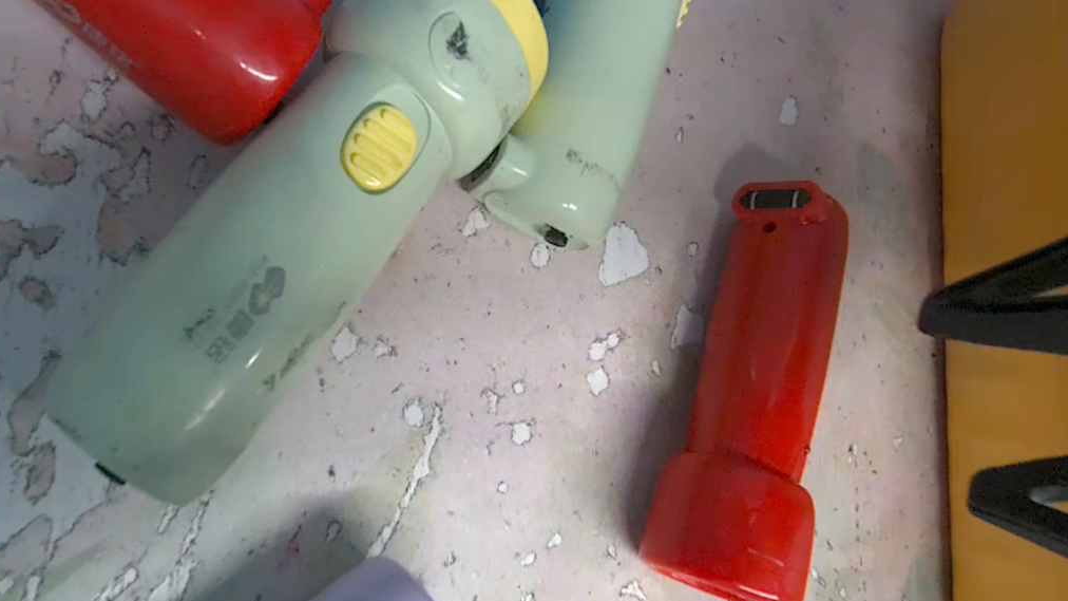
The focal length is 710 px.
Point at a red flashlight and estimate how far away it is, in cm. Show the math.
Pixel: (733, 507)
Edges: (716, 595), (824, 193)
Apparent span = √((824 − 716)² + (595 − 193)²) = 416 px
Actual span ≈ 11.6 cm
Distance = focal length × actual span / apparent span = 710 × 11.6 / 416 = 19.8 cm
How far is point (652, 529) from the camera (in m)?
0.201
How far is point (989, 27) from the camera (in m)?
0.291
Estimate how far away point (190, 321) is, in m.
0.124
